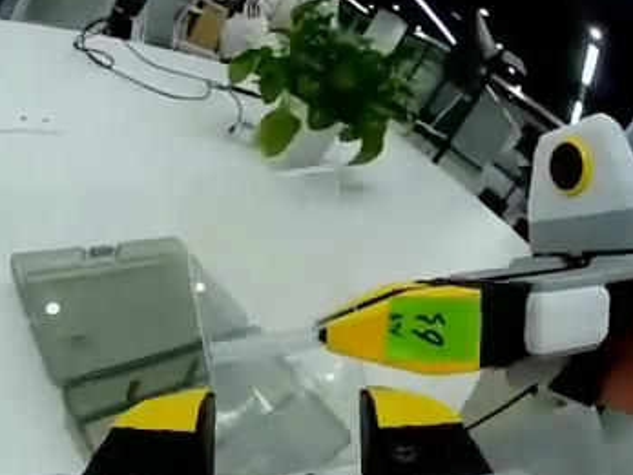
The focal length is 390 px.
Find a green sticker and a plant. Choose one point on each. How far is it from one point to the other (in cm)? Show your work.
Green sticker: at (431, 329), depth ≈ 10.4 cm
Plant: at (351, 86), depth ≈ 60.0 cm
Difference in the image plane ≈ 26.4 cm
Depth difference = 60.0 - 10.4 = 49.6 cm
Total distance = √(difference in the image plane² + depth difference²) = √(26.4² + 49.6²) = 56.2 cm
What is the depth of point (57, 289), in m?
0.242
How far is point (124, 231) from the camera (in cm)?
36.7
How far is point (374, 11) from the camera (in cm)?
480.9
